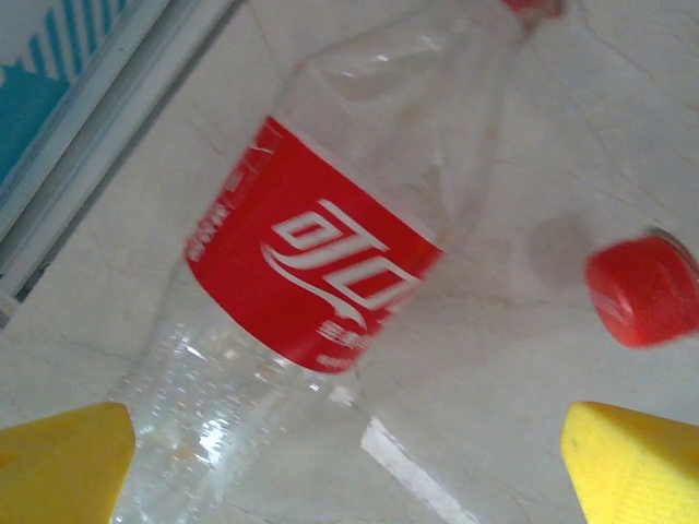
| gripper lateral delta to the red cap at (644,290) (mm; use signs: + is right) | 77 |
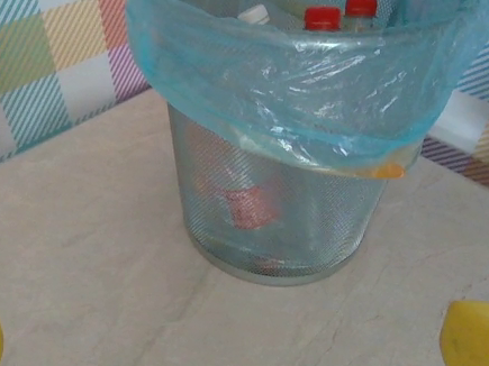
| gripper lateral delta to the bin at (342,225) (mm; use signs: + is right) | 115 |
